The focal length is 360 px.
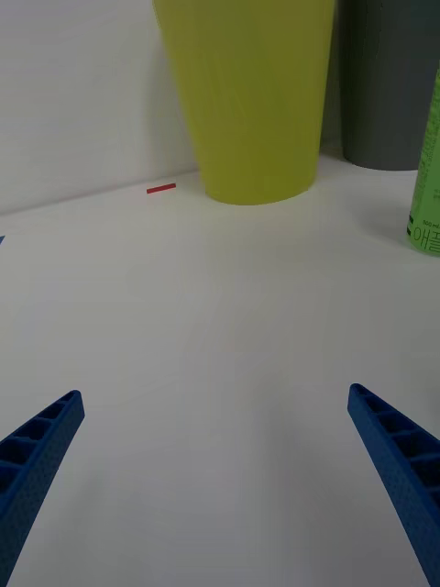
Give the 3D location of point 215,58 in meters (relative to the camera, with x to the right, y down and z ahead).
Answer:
(-0.003, -0.232, 0.350)

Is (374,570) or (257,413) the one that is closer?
(374,570)

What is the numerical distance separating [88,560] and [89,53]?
537 millimetres

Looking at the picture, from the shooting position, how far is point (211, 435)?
0.203 metres

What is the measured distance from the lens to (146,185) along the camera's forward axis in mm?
565

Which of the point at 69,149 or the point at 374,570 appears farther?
the point at 69,149

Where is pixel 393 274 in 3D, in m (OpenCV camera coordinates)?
(0.148, -0.017, 0.304)

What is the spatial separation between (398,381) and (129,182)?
19.39 inches

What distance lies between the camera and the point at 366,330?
0.833 feet

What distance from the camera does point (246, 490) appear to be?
0.571ft

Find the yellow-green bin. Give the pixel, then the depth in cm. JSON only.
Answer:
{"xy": [247, 93], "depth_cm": 36.9}

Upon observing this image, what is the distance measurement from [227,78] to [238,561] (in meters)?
0.392

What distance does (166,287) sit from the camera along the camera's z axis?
339mm

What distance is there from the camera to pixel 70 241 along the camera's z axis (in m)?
0.448

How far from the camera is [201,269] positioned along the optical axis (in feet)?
1.164

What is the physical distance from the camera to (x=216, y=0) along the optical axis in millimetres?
313

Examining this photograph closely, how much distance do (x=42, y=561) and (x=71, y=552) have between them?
0.013 metres

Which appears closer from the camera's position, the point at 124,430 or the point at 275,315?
the point at 124,430
